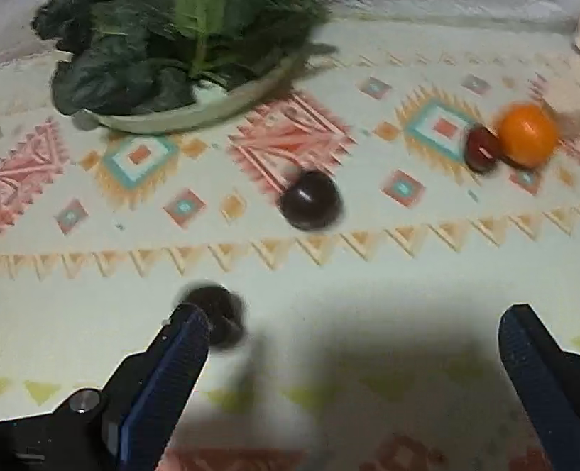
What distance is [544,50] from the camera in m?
0.291

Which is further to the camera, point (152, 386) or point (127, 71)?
point (127, 71)

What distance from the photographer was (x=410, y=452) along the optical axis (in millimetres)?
144

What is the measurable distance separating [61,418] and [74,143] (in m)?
0.239

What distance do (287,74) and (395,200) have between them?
131 mm

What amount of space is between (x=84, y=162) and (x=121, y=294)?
106 millimetres

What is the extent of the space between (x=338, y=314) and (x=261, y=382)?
43 millimetres

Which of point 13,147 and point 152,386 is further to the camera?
point 13,147

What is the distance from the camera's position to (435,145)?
235mm

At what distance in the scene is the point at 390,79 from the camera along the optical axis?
0.275m

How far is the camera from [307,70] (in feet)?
0.951

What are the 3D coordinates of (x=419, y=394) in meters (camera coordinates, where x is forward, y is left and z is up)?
(0.157, -0.048, -0.063)

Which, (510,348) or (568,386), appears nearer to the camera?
(568,386)

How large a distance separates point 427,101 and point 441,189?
2.99 inches

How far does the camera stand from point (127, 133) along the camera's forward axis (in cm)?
26.8

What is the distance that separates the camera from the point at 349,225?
8.18 inches

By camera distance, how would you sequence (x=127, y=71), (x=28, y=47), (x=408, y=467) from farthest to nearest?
(x=28, y=47)
(x=127, y=71)
(x=408, y=467)

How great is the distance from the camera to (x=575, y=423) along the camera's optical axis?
0.064 meters

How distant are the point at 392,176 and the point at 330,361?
10.5 centimetres

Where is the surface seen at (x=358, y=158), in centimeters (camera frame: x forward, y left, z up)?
(23.4, -3.7, 4.2)

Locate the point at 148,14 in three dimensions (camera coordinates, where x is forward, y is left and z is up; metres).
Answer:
(0.234, 0.092, 0.132)

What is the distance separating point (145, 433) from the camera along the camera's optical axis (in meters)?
0.080

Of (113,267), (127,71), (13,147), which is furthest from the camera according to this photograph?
(13,147)
